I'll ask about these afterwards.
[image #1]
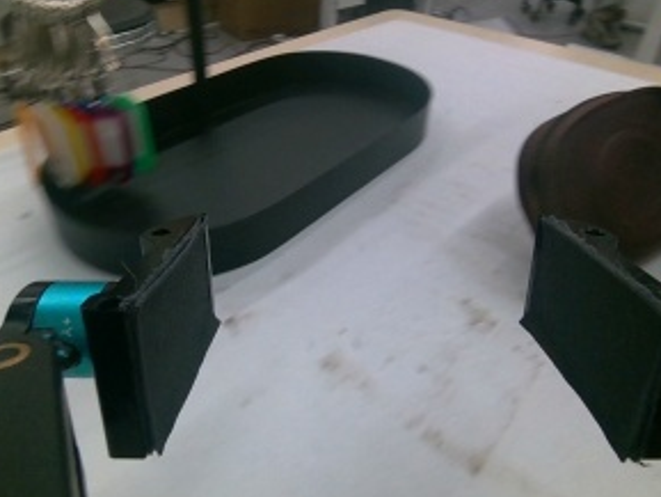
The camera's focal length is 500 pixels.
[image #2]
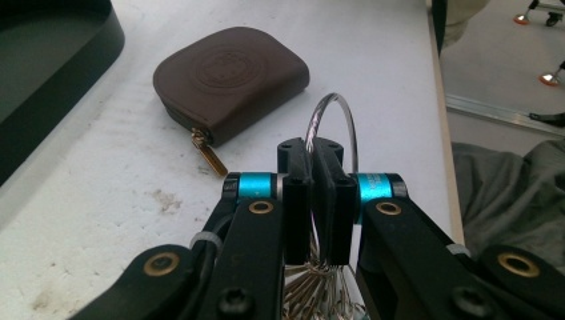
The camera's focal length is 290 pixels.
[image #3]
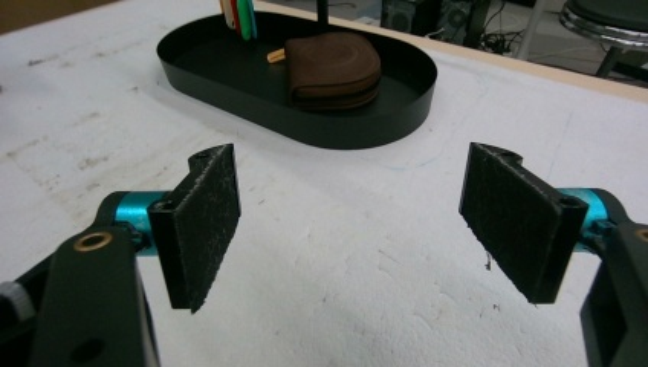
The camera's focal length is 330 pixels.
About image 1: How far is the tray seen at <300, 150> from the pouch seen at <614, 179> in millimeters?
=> They're about 202 millimeters apart.
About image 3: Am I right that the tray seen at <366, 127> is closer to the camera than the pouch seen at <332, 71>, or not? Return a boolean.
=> true
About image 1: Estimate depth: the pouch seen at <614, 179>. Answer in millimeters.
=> Somewhere near 246 millimeters.
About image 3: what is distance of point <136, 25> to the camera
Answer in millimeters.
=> I'd estimate 476 millimeters.
